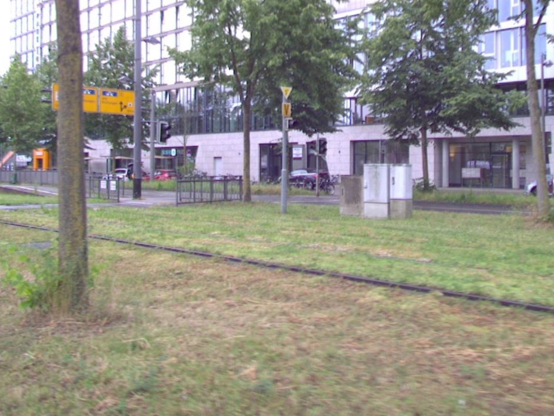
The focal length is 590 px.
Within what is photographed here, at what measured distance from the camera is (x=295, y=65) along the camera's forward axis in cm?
1836

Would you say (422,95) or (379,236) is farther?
(422,95)

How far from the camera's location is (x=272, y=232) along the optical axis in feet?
39.9

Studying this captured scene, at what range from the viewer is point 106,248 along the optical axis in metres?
10.3

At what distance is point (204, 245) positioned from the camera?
9999 mm

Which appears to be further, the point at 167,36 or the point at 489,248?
the point at 167,36

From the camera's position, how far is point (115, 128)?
49685 millimetres

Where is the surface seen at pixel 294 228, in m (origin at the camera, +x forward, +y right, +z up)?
(12.79, 0.39, -0.42)

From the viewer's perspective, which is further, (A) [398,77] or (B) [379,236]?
(A) [398,77]

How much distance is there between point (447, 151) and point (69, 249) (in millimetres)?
36714

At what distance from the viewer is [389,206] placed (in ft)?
48.8

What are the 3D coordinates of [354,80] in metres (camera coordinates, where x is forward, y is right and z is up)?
(19.63, 2.67, 4.22)

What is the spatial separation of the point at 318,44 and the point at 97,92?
2826cm

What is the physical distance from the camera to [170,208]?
66.2 feet

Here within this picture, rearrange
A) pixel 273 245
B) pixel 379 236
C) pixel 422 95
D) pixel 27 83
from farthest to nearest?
pixel 27 83, pixel 422 95, pixel 379 236, pixel 273 245

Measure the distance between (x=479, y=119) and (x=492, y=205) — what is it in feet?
14.3

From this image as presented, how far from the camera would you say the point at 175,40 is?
65010mm

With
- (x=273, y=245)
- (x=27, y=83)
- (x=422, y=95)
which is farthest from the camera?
(x=27, y=83)

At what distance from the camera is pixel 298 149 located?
51.1 metres

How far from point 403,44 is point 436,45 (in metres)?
3.47

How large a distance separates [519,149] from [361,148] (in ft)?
46.7

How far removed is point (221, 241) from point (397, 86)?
20.0m

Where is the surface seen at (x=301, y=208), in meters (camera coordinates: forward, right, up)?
(19.23, 0.82, -0.01)
